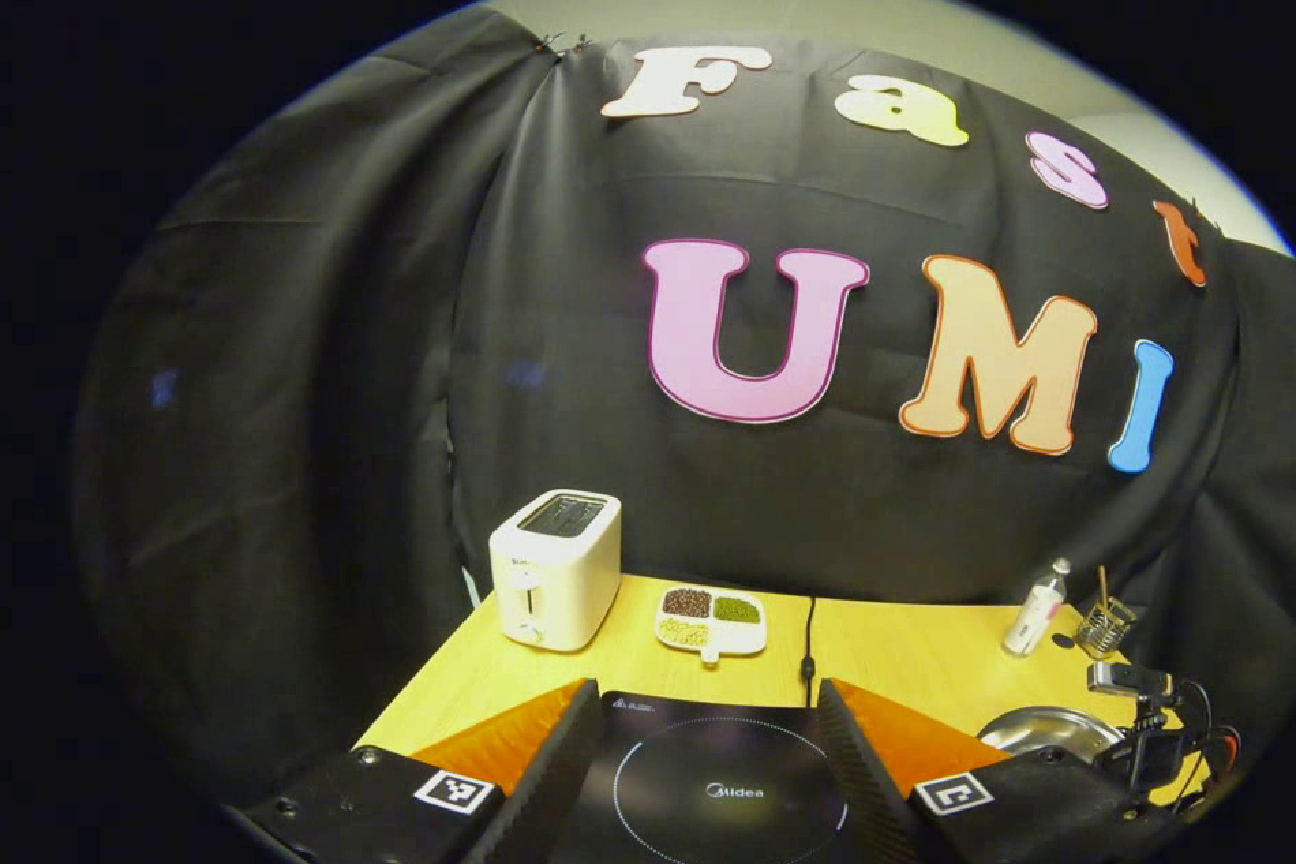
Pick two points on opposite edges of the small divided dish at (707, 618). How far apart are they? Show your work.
True span ≈ 15.7 cm
Opposite edges: (656, 617), (766, 634)
Apparent span = √((766 - 656)² + (634 - 617)²) = 111 px
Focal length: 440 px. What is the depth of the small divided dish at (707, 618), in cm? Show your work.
Distance from the camera = focal length × true span / apparent span = 440 × 15.7 / 111 = 62.2 cm
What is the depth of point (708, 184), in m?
0.50
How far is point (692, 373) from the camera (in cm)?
61.5
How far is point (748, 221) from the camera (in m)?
0.52
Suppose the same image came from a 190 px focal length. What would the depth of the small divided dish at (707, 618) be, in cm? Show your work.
Distance from the camera = focal length × true span / apparent span = 190 × 15.7 / 111 = 26.9 cm
